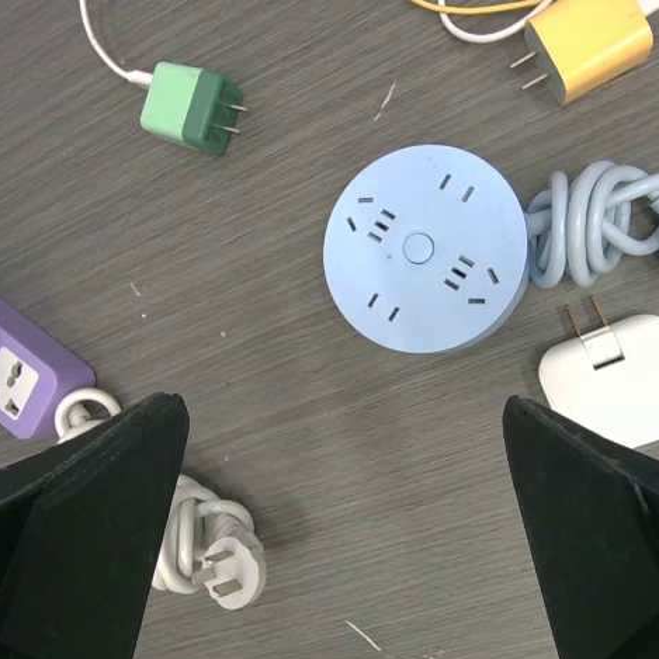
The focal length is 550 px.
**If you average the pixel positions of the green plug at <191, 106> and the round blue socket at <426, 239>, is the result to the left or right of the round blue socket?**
left

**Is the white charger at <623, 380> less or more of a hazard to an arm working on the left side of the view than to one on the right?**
less

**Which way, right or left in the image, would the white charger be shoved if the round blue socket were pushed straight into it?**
right

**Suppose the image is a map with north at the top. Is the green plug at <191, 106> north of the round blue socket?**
yes

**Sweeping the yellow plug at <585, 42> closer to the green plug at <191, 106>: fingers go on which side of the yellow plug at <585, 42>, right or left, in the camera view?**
right

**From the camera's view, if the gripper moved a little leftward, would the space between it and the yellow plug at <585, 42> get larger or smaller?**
larger

